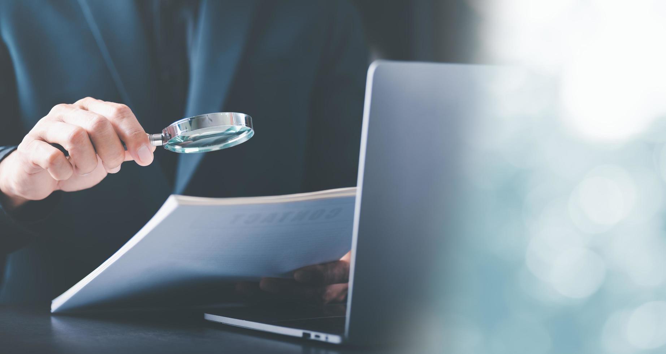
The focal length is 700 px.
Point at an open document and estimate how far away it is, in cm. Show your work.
Position in the image: (218, 246)
Endpoints: (53, 300), (351, 212)
Span in pixels = √((351 - 53)² + (300 - 212)²) = 311 px
Physical span ≈ 27.0 cm
Depth = focal length · physical span / span in pixels = 700 · 27.0 / 311 = 60.8 cm
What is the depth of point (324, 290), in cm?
76.9
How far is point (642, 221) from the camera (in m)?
0.881
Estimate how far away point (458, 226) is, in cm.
56.7
